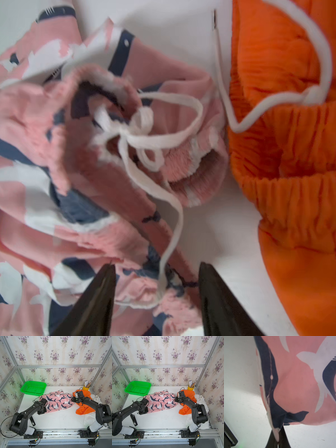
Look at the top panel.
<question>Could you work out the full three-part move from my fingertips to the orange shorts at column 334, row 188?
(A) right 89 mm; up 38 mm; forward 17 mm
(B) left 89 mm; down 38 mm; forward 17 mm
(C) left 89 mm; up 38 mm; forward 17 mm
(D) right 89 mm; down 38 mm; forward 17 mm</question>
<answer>A</answer>
